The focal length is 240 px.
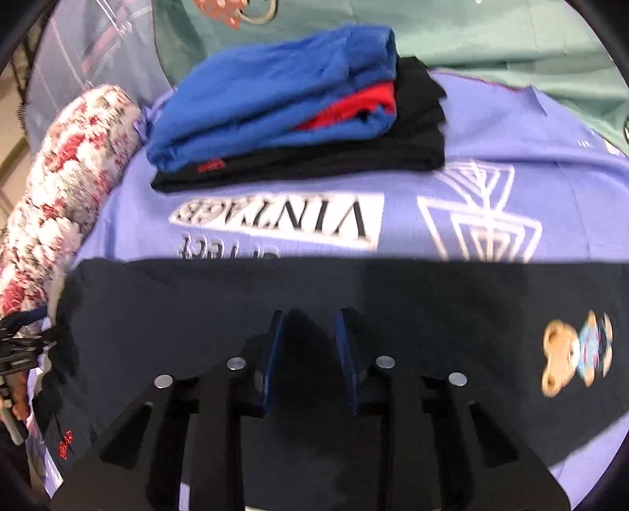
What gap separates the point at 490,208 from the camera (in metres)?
0.123

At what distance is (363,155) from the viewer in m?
0.148

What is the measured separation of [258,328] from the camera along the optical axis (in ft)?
0.420

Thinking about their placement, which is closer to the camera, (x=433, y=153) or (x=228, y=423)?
(x=228, y=423)

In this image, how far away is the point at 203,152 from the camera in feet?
0.523

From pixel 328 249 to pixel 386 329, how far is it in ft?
0.184

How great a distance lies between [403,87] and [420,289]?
0.468 feet

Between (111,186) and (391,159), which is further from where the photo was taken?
(111,186)

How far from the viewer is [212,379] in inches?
2.59

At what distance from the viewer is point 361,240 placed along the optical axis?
0.136 m

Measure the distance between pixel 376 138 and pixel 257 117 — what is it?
0.082m

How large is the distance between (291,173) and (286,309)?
3.64 inches

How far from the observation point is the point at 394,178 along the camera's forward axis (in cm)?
14.7

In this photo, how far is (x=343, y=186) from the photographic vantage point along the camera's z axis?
0.504ft

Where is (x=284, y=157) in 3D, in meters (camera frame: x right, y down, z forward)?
(-0.019, -0.069, 0.158)

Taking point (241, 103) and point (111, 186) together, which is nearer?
point (241, 103)

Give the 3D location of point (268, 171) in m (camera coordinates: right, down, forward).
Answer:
(-0.031, -0.061, 0.166)
